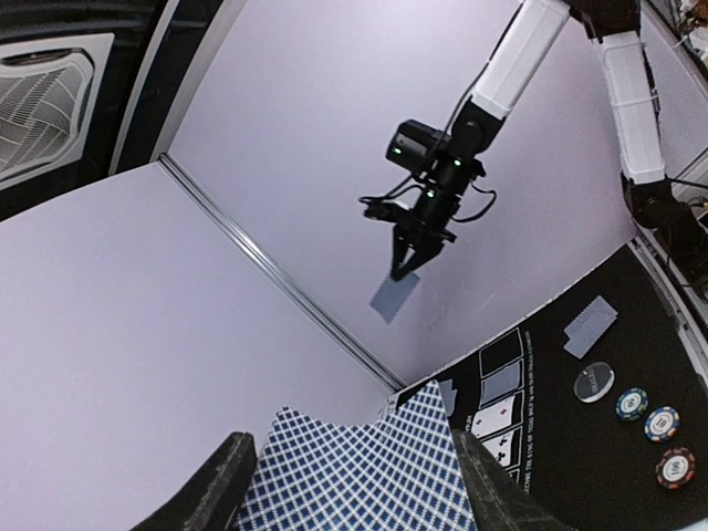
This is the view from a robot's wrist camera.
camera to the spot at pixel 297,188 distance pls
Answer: 884 mm
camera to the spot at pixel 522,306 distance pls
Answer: 784 mm
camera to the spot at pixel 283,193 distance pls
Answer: 903 mm
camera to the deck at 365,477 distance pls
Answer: 83 mm
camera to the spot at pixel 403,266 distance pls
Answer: 551 mm
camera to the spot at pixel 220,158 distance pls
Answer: 934 mm
